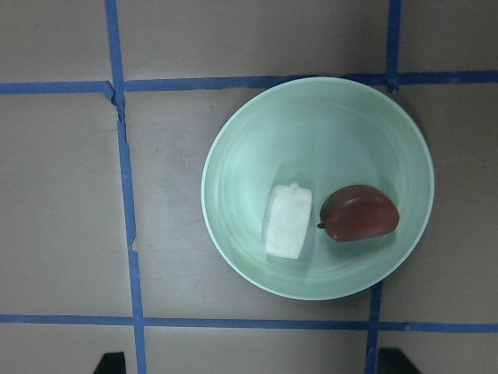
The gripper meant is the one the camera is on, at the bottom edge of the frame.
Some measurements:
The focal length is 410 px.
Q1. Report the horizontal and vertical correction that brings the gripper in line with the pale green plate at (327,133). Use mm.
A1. right by 85 mm / up by 106 mm

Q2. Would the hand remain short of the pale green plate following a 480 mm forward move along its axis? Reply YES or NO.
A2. NO

